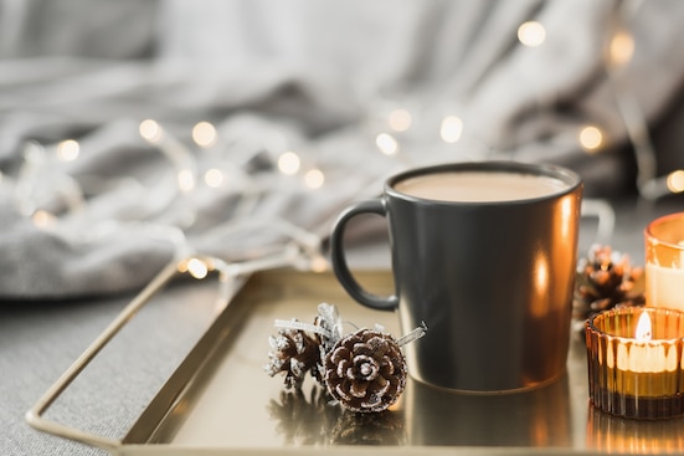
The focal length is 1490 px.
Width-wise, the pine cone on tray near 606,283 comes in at 3.8 cm.
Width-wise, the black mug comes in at 10.3 cm.
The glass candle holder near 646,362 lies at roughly 65.8 cm from the camera.
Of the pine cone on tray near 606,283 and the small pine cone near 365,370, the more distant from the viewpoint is the pine cone on tray.
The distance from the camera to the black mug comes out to 66.7 cm.
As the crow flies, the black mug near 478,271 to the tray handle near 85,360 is 18.8 cm.
